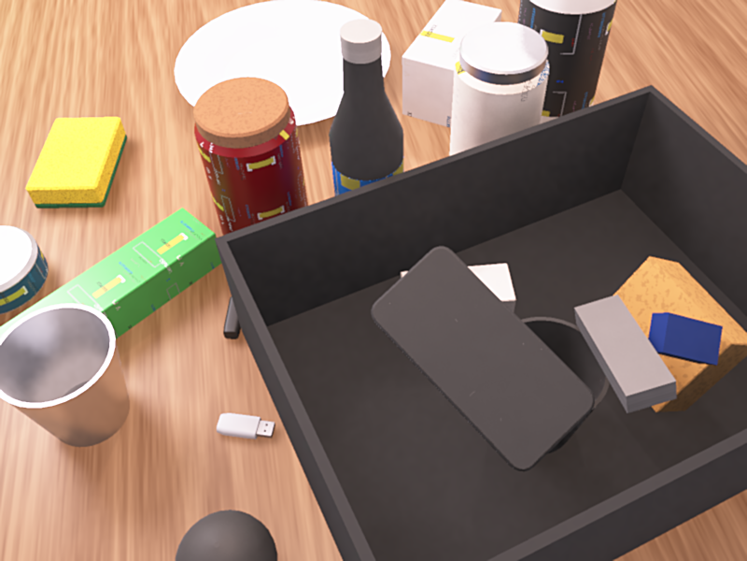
depth of pixel (226, 143) - 24 inches.
3D dist the jar at pixel (497, 83) to pixel (602, 288) - 8 inches.
farther from lens, the sponge at pixel (77, 164) or the jar at pixel (497, 83) - The sponge.
the plate at pixel (274, 53)/the plug at pixel (245, 426) farther from lens - The plate.
